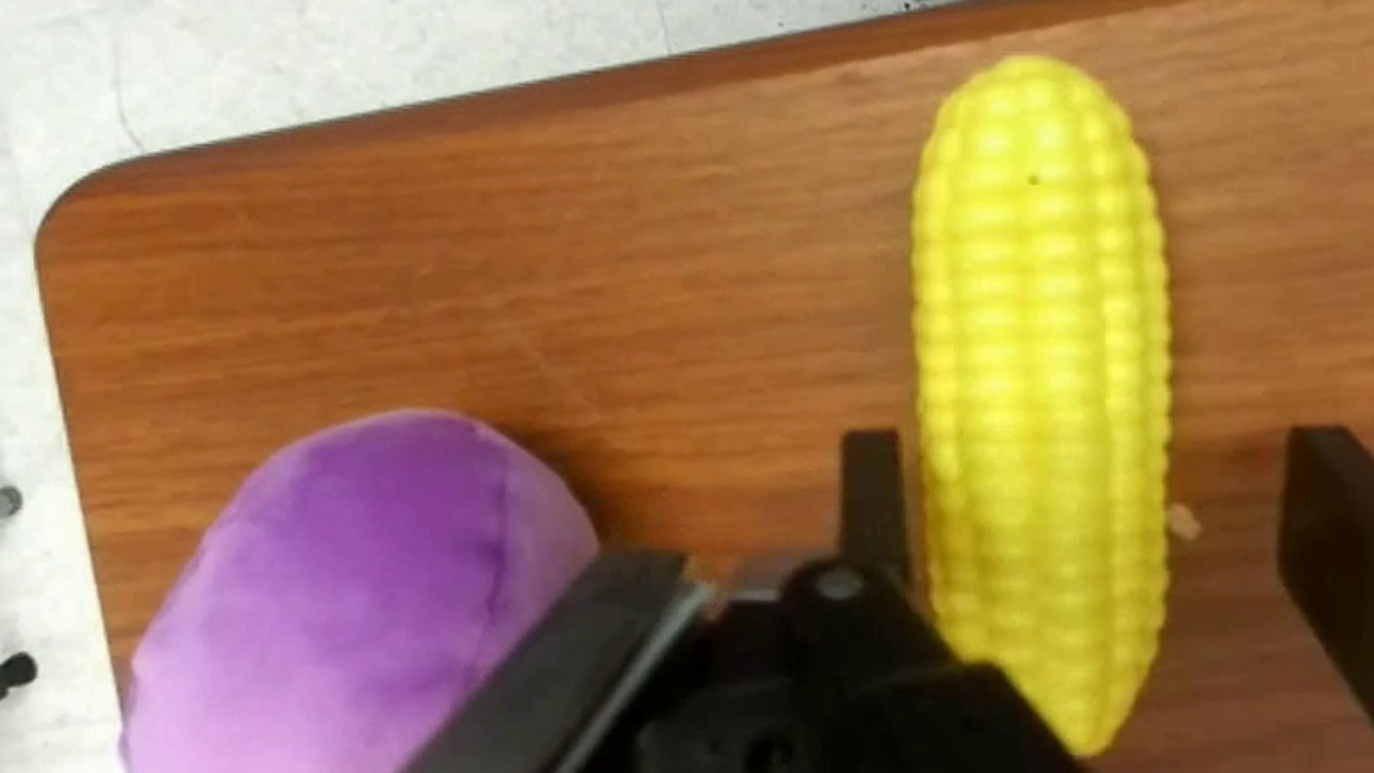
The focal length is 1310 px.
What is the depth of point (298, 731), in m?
0.163
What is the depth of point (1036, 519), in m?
0.179
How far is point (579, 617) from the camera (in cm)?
11.6
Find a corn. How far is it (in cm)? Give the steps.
Location: (1040, 278)
Edges: (919, 410), (1168, 402)
Size in pixels = √((1168 − 919)² + (410 − 402)²) = 249 px
True size ≈ 3.5 cm
Distance from the camera = focal length × true size ÷ size in pixels = 1310 × 3.5 ÷ 249 = 18.4 cm
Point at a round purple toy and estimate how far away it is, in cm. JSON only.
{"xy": [399, 542], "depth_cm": 17.1}
